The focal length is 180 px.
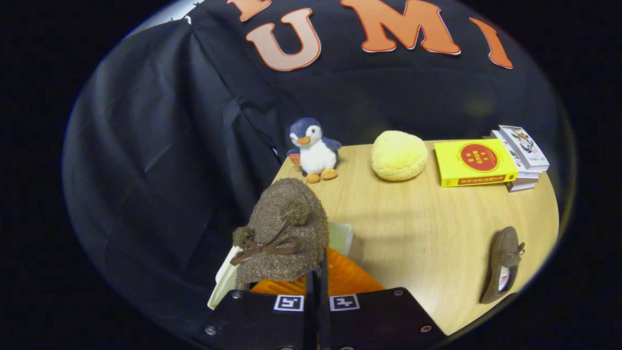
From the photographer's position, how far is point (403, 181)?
466 mm

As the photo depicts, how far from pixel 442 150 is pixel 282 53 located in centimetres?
70.6

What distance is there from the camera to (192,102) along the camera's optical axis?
0.620 metres

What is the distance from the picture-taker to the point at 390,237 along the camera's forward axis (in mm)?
361

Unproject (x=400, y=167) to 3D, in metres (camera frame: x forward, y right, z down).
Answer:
(0.415, 0.230, -0.022)

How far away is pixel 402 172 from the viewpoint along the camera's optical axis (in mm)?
420

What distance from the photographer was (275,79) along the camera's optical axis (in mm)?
651

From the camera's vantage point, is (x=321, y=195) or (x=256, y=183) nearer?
(x=321, y=195)

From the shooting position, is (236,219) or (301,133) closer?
(301,133)

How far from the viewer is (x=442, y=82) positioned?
1.281ft

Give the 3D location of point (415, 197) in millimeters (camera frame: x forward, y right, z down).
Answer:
(411, 278, 68)

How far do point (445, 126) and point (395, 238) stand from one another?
52.1cm

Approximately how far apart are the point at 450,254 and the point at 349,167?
1.447 feet

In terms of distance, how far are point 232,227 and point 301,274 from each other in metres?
0.866

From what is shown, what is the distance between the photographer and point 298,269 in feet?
0.318

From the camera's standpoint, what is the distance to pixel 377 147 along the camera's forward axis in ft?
1.546

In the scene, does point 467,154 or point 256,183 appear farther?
point 256,183

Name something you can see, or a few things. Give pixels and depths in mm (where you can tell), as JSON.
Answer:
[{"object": "yellow book", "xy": [473, 162]}, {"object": "storage box", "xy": [342, 237], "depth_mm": 232}, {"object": "round yellow cushion", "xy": [398, 155], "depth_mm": 412}, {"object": "wooden table", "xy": [426, 228], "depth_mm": 337}, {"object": "fuzzy brown shoe", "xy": [286, 233], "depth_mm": 119}, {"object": "penguin plush", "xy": [313, 150], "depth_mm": 540}]
